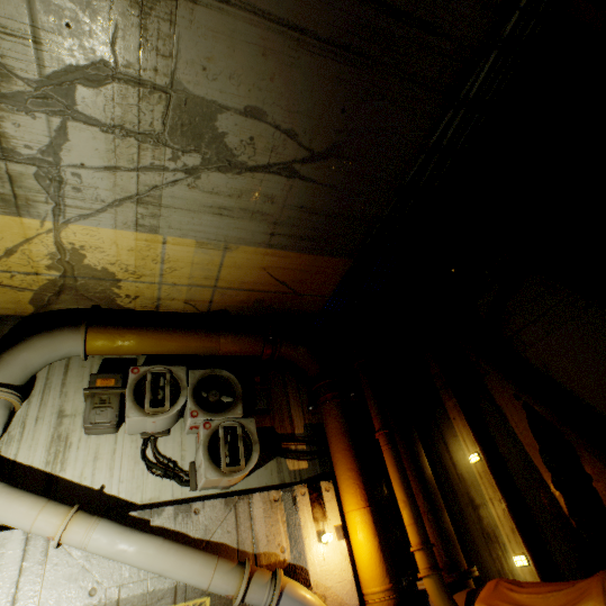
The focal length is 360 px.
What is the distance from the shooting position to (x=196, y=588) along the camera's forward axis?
14.3ft

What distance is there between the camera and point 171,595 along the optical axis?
4265mm

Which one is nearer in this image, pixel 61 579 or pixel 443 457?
pixel 61 579

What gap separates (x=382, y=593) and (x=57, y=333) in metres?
5.67

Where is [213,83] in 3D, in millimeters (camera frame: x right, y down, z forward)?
(-922, -2245, 3678)

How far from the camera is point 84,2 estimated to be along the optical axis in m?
3.01

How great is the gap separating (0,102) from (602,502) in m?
7.68

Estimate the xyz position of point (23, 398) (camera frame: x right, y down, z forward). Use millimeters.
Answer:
(-3717, 1264, 4792)

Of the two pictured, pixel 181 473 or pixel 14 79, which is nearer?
pixel 14 79

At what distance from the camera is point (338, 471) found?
5606mm

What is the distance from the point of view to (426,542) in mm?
4591

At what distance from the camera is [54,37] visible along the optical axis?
3152 mm

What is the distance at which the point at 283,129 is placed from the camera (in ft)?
13.8

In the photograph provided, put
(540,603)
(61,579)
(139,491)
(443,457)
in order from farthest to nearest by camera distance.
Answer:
(443,457), (139,491), (61,579), (540,603)

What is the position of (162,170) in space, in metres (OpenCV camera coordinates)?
(-1.69, -1.59, 4.31)

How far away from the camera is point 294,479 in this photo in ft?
19.0

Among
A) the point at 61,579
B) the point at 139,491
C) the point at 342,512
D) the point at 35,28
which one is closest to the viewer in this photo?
the point at 35,28

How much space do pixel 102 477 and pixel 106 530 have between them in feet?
3.14

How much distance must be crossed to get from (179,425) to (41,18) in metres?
5.07

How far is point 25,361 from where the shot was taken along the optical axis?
4.88 metres

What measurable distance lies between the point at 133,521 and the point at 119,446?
1.09 m

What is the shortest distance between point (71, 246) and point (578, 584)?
22.5 ft
